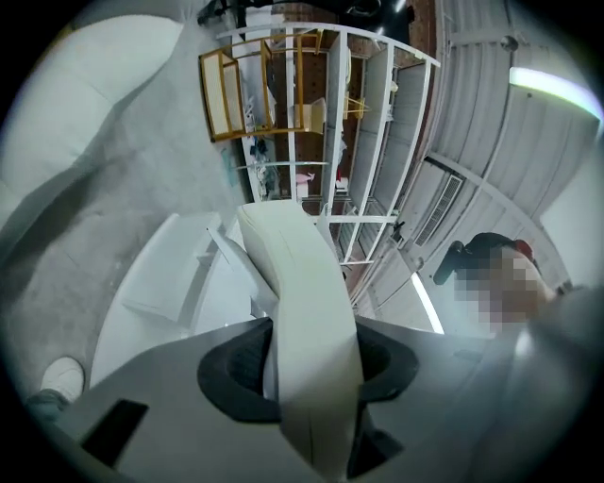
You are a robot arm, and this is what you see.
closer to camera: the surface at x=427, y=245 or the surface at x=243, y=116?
the surface at x=243, y=116
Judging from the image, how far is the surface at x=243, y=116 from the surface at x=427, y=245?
3.19 meters
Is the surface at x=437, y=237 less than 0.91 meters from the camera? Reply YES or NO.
NO
